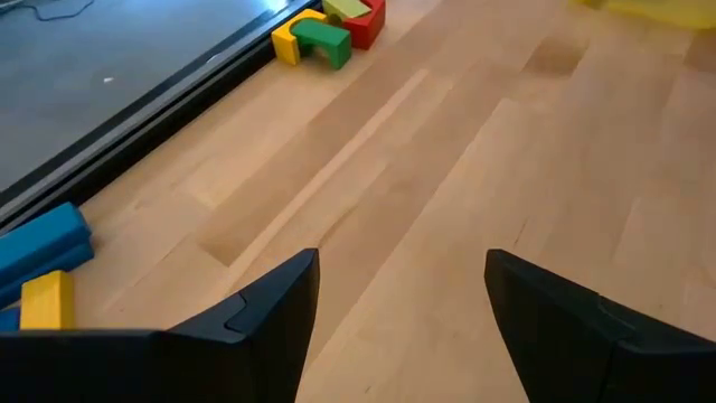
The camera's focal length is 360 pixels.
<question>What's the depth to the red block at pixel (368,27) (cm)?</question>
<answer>The red block at pixel (368,27) sits about 39.8 cm away.</answer>
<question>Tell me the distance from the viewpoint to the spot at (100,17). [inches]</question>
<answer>The spot at (100,17) sits about 82.5 in away.</answer>
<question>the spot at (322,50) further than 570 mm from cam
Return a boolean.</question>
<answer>false</answer>
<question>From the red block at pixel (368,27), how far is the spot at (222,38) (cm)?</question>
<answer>Close to 187.8 cm.</answer>
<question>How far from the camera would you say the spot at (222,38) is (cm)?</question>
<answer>Depth: 195.8 cm.</answer>
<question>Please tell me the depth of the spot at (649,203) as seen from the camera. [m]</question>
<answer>Around 0.294 m.</answer>
